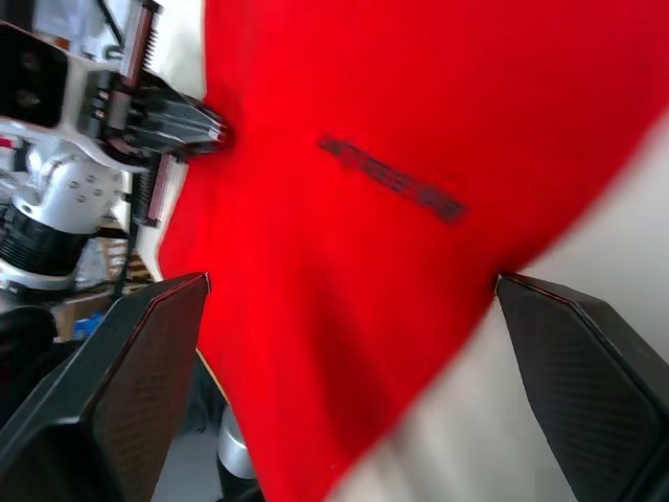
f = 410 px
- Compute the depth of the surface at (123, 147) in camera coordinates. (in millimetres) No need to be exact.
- 220 mm
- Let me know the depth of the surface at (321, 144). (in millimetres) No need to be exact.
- 144 mm
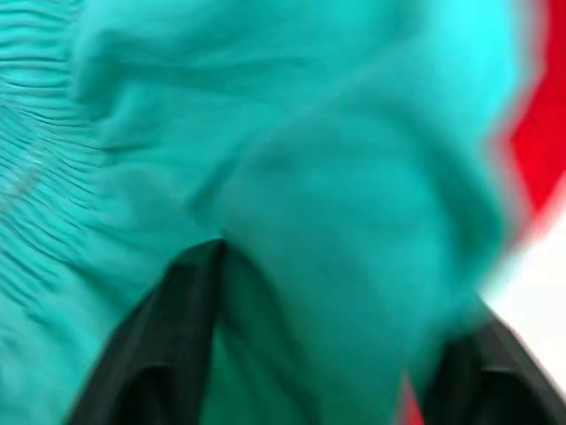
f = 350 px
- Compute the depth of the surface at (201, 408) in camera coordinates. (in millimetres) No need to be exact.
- 71 mm
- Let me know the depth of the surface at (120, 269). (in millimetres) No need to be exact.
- 107 mm
